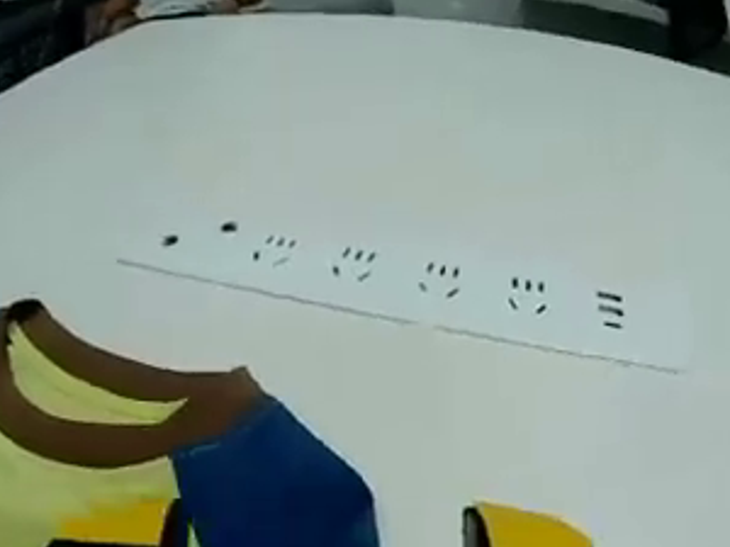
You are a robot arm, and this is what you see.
Query: Along the viewing direction, how far away is point <575, 543>? Roughly is fine.
Result: Maybe 8cm.
Query: Depth to point <322, 147>, please. Roughly is fine.
Result: I'd estimate 35cm.
Query: What's the depth to point <728, 193>? Roughly is fine.
Result: Roughly 32cm.
Query: how far is it point <293, 378> to point <706, 421>
Roughly is fine.
Result: Roughly 18cm in a straight line.
Query: Out of point <120, 151> and point <706, 421>, which is closer in?
Result: Should be point <706, 421>.
Query: Which is farther from the spot the photo was taken from, point <164, 271> or point <293, 378>?
Result: That would be point <164, 271>.
Query: Give an estimate of the distance between point <728, 193> and point <164, 271>. Roughly is fine.
Result: roughly 40cm
